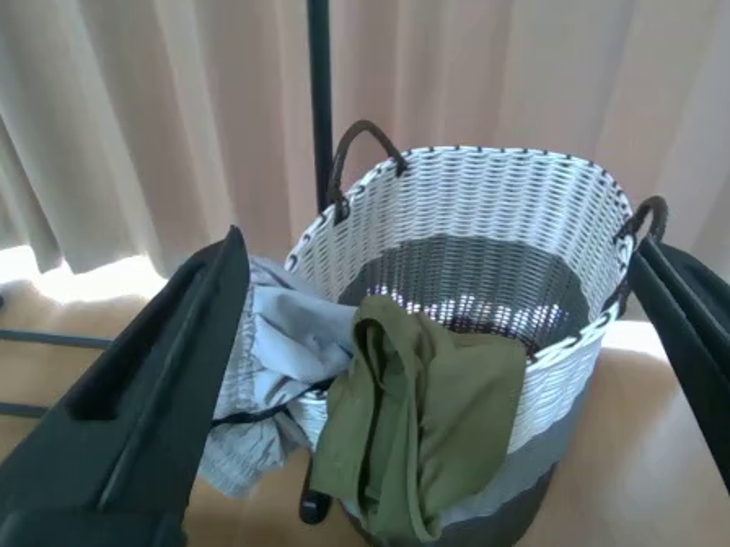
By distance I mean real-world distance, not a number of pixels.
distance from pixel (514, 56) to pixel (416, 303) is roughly forty-one centimetres
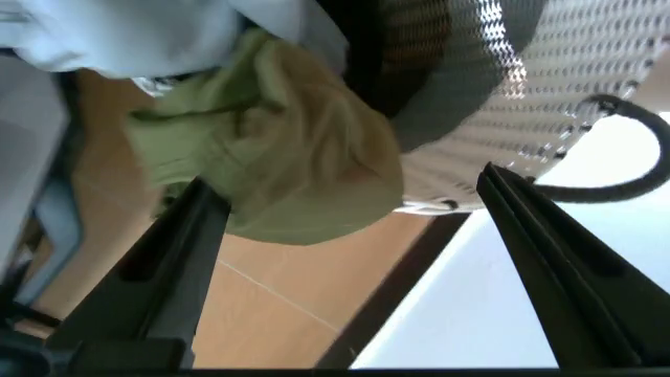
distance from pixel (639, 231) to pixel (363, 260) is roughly fifty-one centimetres
